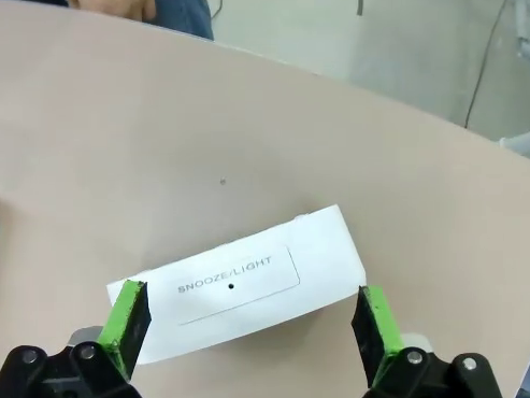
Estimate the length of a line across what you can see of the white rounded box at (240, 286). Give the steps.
Physical size ≈ 4.6 cm
Edges: (225, 244), (256, 331)
Size in the image = sqrt((256 - 225)^2 + (331 - 244)^2) = 92 px
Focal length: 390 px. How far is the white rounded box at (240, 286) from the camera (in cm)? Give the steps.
Distance = focal length * physical size / size in the image = 390 * 4.6 / 92 = 19.5 cm
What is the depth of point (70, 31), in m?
0.283
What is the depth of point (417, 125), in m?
0.261
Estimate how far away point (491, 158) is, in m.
0.255
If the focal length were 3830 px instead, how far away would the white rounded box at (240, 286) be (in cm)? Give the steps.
Distance = focal length * physical size / size in the image = 3830 * 4.6 / 92 = 191.5 cm
